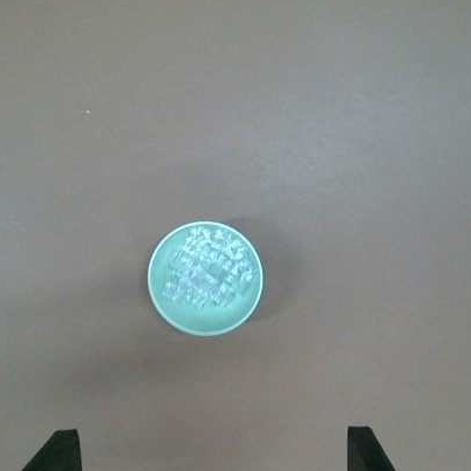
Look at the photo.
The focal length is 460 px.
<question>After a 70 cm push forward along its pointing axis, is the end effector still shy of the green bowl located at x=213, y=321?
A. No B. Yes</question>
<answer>A. No</answer>
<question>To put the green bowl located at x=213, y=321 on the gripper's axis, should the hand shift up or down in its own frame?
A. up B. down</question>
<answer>B. down</answer>
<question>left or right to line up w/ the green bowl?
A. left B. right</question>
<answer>A. left</answer>
